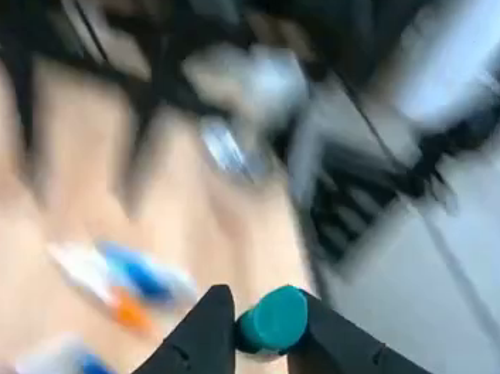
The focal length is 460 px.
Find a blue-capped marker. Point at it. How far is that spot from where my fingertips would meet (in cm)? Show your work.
Where the fingertips would meet: at (266, 308), depth: about 11.0 cm
Blue-capped marker: at (271, 327), depth: about 8.4 cm
Ahead = object depth - fingertip depth = 8.4 - 11.0 = -2.6 cm
Right of the fingertips: about -0.1 cm
Down from the fingertips: about -0.1 cm
Distance = sqrt(ahead^2 + right^2 + down^2) = sqrt((-2.6)^2 + (-0.1)^2 + (-0.1)^2) = 2.6 cm
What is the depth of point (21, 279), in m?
0.347
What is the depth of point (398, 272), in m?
2.205
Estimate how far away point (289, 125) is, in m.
0.638
